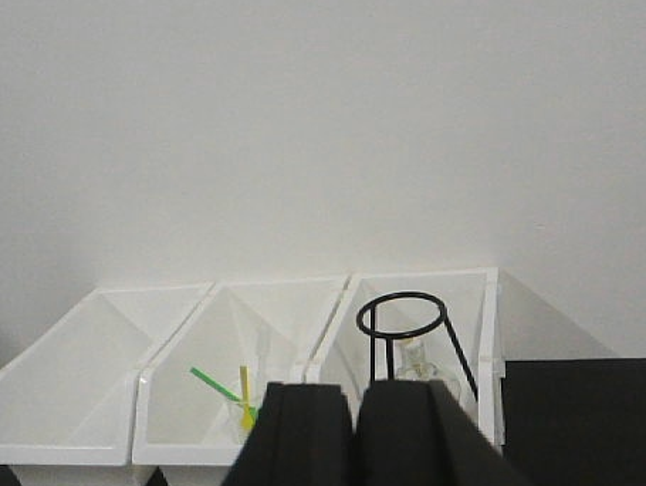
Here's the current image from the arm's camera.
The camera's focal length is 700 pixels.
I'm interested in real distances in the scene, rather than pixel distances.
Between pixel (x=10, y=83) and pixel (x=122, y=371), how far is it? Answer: Roughly 34.5 centimeters.
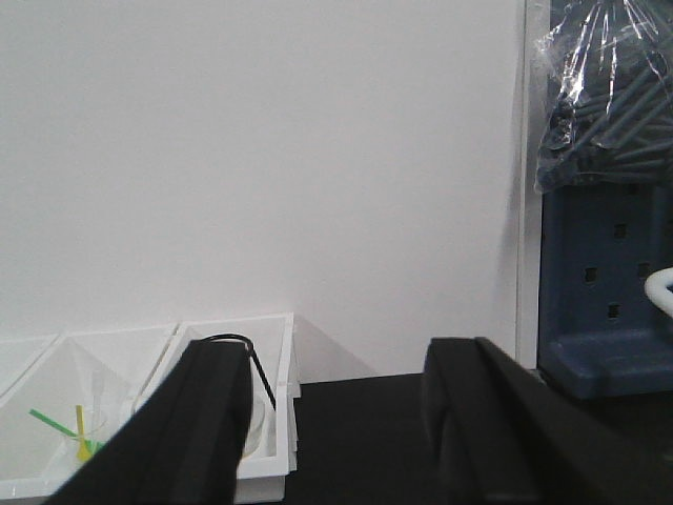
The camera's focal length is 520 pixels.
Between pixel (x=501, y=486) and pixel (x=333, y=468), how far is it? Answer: Roughly 55.9 centimeters.
